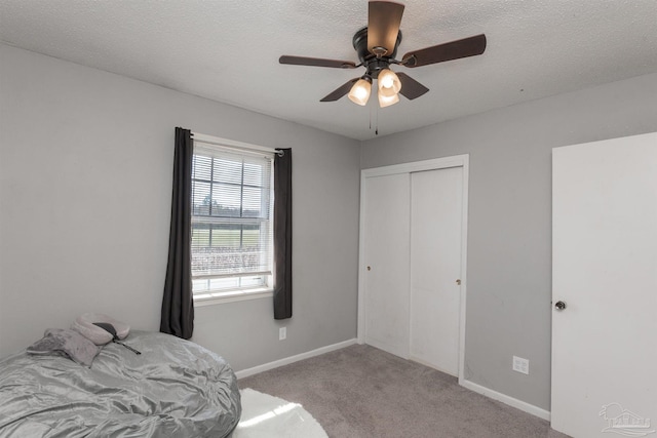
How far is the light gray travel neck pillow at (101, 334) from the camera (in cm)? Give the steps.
Endpoints: (74, 319), (125, 339)
True size ~ 34.4 cm
Size in pixels = sqrt((125 - 74)**2 + (339 - 319)**2) = 55 px
Focal length ~ 330 px
Depth = focal length * true size / size in pixels = 330 * 34.4 / 55 = 206.4 cm
